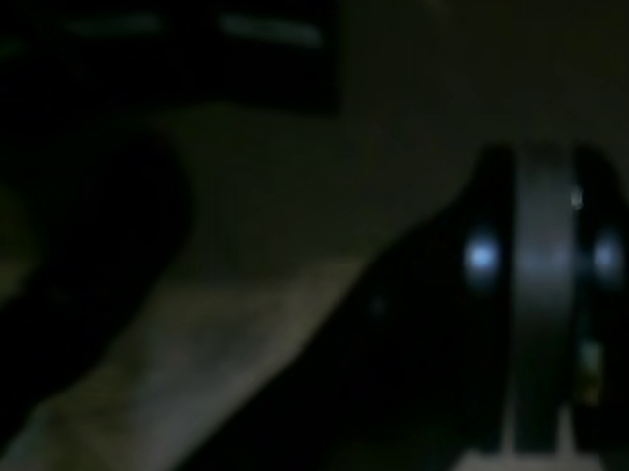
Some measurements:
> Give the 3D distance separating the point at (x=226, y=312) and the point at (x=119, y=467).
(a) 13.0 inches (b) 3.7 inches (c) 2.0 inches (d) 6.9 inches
a
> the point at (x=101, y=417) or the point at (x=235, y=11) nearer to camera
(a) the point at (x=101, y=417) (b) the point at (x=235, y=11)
b
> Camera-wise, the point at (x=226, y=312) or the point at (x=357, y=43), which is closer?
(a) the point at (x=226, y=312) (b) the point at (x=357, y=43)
b
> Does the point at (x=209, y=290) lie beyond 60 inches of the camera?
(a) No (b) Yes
a
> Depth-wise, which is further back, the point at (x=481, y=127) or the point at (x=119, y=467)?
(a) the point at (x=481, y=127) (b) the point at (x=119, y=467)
b
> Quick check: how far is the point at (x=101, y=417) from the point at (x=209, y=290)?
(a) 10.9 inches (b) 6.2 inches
a
